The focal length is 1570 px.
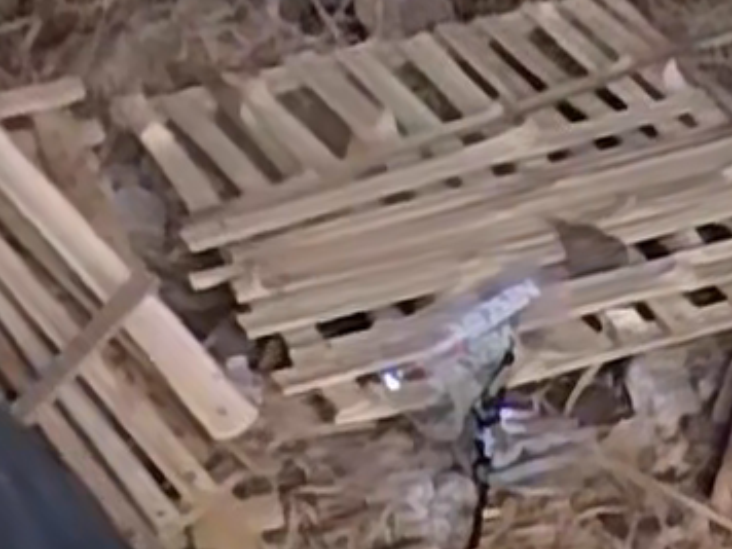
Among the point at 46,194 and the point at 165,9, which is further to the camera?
the point at 165,9

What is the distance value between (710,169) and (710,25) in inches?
14.26

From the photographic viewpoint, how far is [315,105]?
1.442 m

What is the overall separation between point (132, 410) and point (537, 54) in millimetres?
765

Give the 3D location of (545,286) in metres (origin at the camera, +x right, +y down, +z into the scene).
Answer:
(0.133, 0.009, 1.152)

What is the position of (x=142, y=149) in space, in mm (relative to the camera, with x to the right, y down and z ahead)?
(-187, -105, 1344)

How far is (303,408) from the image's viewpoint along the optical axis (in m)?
1.067

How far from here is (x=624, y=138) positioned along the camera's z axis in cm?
138.9

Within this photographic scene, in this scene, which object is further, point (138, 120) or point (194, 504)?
point (138, 120)

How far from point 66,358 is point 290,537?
0.186m

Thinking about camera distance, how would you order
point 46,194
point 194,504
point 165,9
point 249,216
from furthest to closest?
point 165,9, point 249,216, point 46,194, point 194,504

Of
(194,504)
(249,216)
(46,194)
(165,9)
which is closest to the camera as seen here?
(194,504)

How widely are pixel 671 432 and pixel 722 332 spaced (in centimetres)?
12.2

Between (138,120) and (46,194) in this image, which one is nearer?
(46,194)

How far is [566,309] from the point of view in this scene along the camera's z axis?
3.745ft

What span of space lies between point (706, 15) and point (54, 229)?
85.7cm

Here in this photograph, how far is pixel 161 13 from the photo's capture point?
1.511 m

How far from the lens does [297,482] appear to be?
1070 mm

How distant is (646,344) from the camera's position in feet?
3.813

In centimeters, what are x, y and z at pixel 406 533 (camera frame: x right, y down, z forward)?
(2.7, 17.1, 103.0)

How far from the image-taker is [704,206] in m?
1.275

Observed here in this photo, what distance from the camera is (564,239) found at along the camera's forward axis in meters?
1.233

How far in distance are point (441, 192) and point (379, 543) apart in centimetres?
35.5
